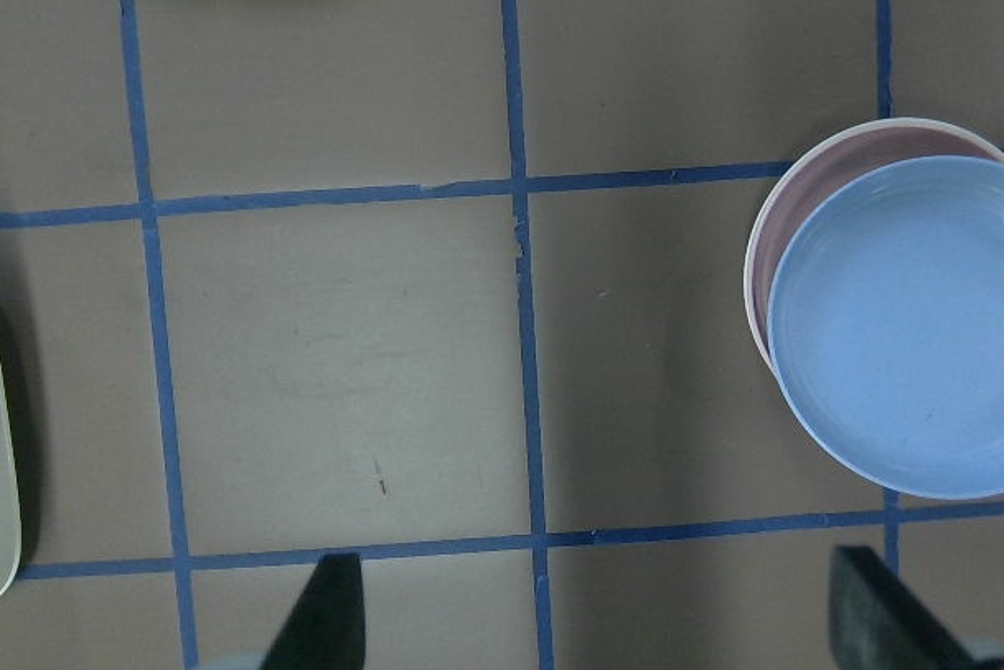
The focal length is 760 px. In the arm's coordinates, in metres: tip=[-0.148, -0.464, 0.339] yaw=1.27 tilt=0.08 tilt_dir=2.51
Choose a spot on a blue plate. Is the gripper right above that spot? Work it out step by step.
Blue plate: at (914, 292)
Going straight down, the gripper lands at: (541, 358)
Gap right in the image ~ 0.249 m
Gap up in the image ~ 0.038 m
Image right, in the arm's axes = (cos(yaw), sin(yaw)) = (cos(1.27), sin(1.27)) = (0.296, 0.955)
Image up, in the arm's axes = (-sin(yaw), cos(yaw)) = (-0.955, 0.296)
Move = gap right * image right + gap up * image up = 0.249 * (0.296, 0.955) + 0.038 * (-0.955, 0.296) = (0.037, 0.249) m
Target = tip + move = (-0.148, -0.464) + (0.037, 0.249) = (-0.111, -0.215) m
Distance to move = sqrt(0.037**2 + 0.249**2) = 0.252 m
Lined up (within 0.02 m)? 0.252 >= 0.02, so no
